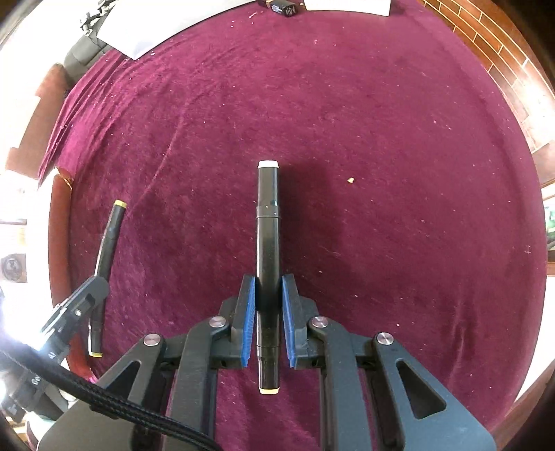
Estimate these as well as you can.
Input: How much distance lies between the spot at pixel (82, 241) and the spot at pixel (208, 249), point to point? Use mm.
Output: 205
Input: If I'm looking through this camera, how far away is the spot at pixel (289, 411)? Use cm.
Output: 11.6
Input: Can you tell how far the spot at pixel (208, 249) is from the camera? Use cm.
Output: 14.5
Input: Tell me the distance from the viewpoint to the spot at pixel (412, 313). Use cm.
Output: 10.3
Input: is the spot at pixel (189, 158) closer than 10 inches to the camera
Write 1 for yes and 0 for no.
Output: 1
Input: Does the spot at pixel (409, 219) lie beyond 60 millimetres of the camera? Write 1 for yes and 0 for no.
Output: 1
